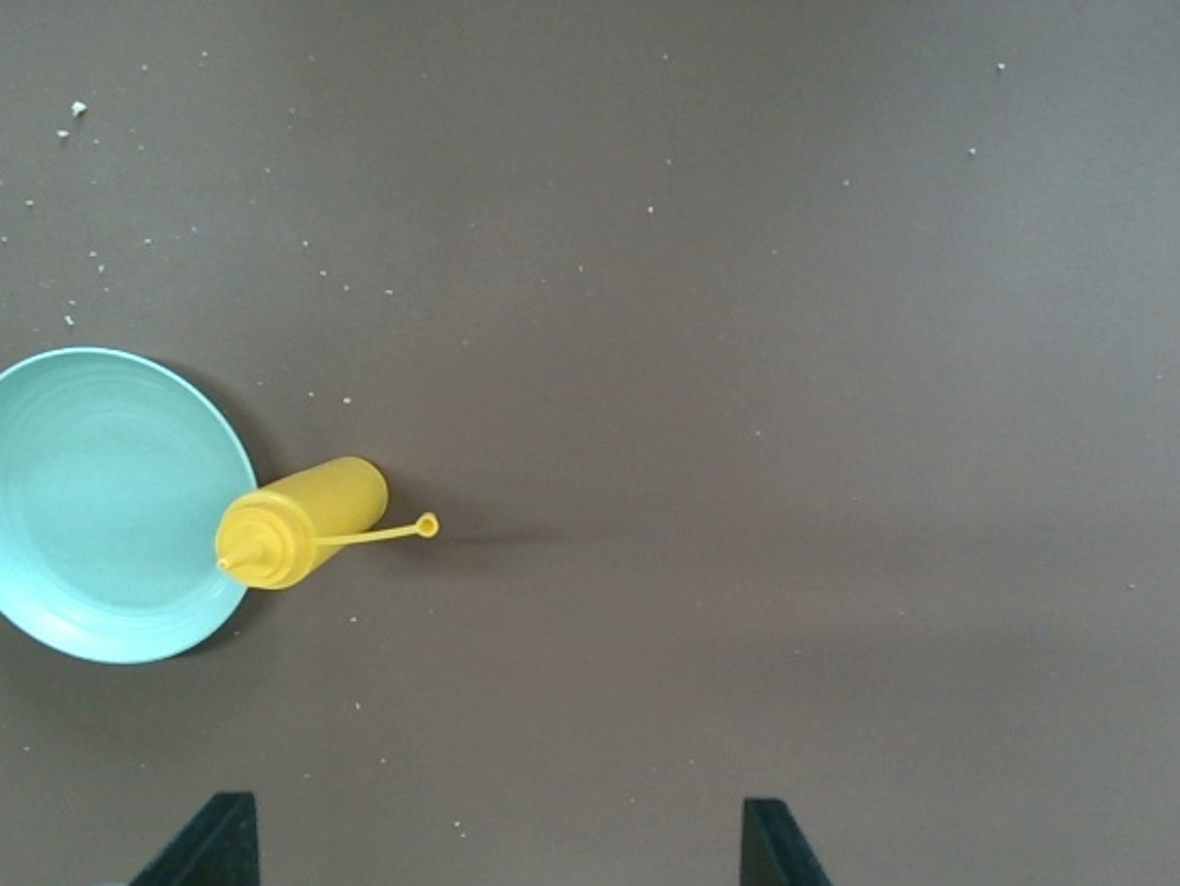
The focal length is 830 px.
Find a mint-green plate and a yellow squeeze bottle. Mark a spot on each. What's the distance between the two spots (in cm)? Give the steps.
Mint-green plate: pixel (94, 470), depth ≈ 52.1 cm
Yellow squeeze bottle: pixel (280, 532), depth ≈ 38.0 cm
Difference in the image plane ≈ 17.1 cm
Depth difference = 52.1 - 38.0 = 14.1 cm
Distance = √(difference in the image plane² + depth difference²) = √(17.1² + 14.1²) = 22.2 cm
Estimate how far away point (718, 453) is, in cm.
50.7
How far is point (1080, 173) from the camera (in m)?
0.468
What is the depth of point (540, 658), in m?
0.539
